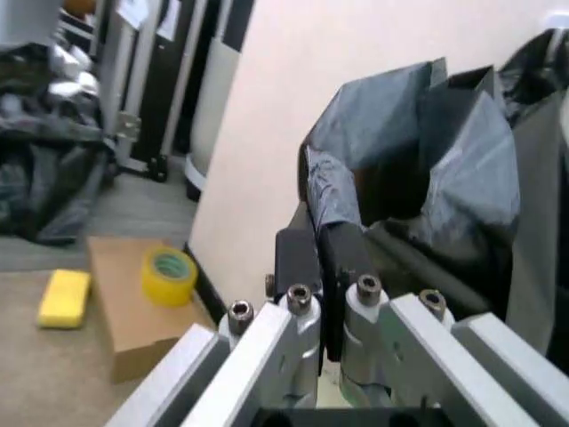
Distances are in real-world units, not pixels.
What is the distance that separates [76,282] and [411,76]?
67.1 centimetres

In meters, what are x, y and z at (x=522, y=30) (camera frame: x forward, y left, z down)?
(0.365, -0.310, -0.173)

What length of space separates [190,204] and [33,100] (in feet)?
1.826

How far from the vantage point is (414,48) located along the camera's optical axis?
0.454m

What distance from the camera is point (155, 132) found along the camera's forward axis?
1128 mm

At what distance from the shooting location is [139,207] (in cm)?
99.8

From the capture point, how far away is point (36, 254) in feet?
2.112

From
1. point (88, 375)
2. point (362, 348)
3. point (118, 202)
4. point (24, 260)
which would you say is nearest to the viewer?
point (362, 348)

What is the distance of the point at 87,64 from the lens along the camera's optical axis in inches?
66.87

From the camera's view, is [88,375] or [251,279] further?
[251,279]

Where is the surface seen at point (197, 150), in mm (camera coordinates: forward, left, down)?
(1177, 331, -188)

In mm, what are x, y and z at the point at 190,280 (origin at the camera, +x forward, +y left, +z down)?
(666, 204, 117)

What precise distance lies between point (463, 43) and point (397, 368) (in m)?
0.457

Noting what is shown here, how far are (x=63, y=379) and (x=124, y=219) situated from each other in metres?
0.489

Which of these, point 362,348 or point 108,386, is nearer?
point 362,348

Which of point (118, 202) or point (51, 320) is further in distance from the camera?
point (118, 202)

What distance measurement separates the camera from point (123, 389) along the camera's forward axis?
0.514 metres

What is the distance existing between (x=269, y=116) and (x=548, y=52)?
47.3cm

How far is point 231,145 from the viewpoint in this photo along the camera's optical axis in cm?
74.9

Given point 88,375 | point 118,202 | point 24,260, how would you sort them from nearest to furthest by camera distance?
point 88,375 → point 24,260 → point 118,202

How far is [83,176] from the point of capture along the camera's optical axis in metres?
0.725

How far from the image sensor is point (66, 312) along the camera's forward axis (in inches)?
21.21

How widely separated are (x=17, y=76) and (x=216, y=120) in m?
0.577
